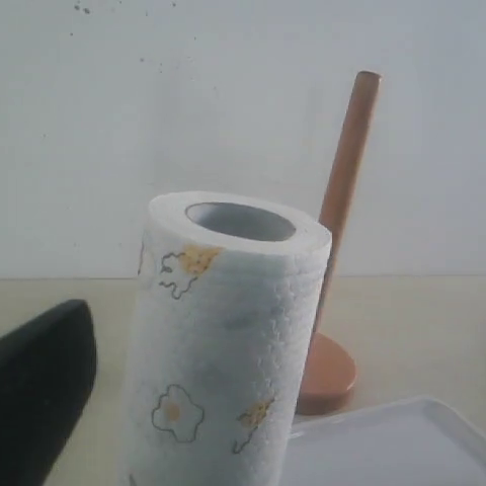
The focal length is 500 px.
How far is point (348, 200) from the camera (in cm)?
43.9
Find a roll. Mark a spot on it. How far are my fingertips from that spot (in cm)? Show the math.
Where the fingertips would meet: at (304, 353), depth ≈ 12.0 cm
Roll: at (233, 265), depth ≈ 18.2 cm
Ahead = object depth − fingertip depth = 18.2 − 12.0 = 6.2 cm
Right of the fingertips ≈ -2.5 cm
Down from the fingertips ≈ -1.5 cm
Distance = √(ahead² + right² + down²) = √(6.2² + (-2.5)² + (-1.5)²) = 6.9 cm
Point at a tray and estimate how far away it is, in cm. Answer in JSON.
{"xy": [413, 442], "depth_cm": 46.9}
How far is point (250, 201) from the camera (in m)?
0.251
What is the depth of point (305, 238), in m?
0.214
